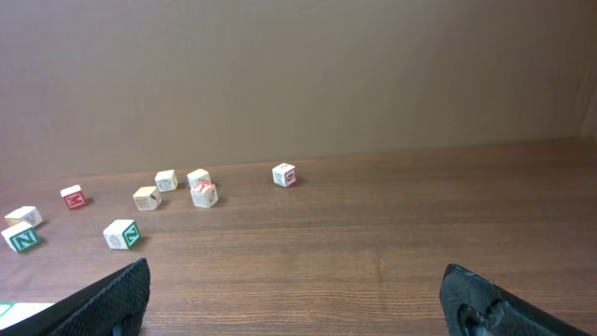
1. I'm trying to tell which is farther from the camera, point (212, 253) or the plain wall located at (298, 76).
The plain wall located at (298, 76) sits farther back.
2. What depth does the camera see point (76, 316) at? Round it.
Approximately 6cm.
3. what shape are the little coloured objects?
small cubes
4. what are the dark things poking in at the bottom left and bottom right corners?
they look like the fingers of the gripper.
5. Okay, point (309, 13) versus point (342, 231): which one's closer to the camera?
That's point (342, 231).
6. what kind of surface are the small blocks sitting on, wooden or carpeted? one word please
wooden
